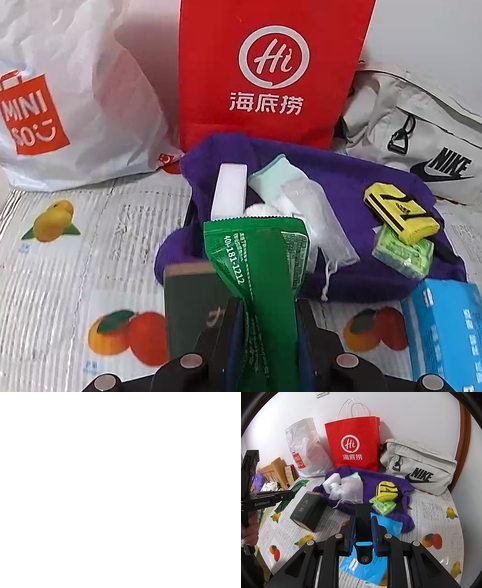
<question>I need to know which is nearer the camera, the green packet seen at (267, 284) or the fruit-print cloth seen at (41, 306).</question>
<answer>the green packet</answer>
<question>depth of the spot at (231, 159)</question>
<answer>about 37.4 centimetres</answer>
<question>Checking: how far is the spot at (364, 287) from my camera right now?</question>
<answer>about 24.9 centimetres</answer>
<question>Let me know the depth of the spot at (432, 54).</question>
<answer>about 41.8 centimetres</answer>
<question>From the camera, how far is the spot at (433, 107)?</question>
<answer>about 33.9 centimetres</answer>
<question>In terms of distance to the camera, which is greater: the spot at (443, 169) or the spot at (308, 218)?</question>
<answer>the spot at (443, 169)</answer>
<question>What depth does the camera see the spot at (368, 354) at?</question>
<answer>about 22.5 centimetres</answer>
